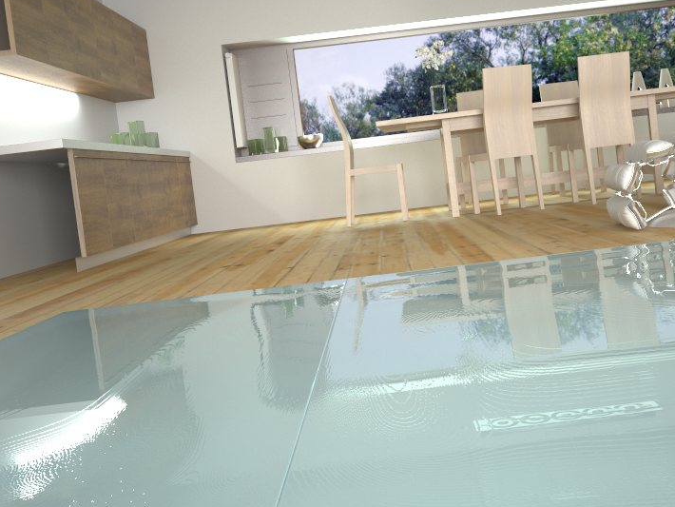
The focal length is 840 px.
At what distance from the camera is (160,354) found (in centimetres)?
220

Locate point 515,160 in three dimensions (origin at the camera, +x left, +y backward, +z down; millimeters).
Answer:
(-1339, -6234, -699)

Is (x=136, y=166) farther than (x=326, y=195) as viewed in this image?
No

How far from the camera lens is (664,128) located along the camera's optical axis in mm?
7991

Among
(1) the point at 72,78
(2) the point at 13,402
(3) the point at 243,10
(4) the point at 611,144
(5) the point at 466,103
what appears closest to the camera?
(2) the point at 13,402

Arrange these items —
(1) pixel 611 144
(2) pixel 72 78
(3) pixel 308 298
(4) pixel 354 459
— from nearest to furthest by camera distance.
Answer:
(4) pixel 354 459, (3) pixel 308 298, (1) pixel 611 144, (2) pixel 72 78

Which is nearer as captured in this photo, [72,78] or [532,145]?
[532,145]

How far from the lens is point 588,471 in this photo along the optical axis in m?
1.04

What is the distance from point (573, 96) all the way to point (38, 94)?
14.9 feet

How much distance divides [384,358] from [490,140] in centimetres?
420

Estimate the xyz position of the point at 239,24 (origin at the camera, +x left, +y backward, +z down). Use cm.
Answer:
(95, -810, -221)

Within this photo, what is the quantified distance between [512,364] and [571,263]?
1.41 metres

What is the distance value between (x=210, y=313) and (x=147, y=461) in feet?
4.91

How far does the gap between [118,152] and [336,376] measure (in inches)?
186

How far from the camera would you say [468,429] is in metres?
1.27

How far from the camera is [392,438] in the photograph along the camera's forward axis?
1.27m

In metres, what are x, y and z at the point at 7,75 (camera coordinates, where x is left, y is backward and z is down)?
(2.26, -5.89, -1.22)

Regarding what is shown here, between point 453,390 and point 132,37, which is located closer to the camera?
point 453,390

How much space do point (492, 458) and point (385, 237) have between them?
12.9 feet

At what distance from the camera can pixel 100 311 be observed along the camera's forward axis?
3.22 m

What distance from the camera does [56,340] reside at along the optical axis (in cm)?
266

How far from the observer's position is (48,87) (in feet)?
21.7

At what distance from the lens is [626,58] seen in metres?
5.58
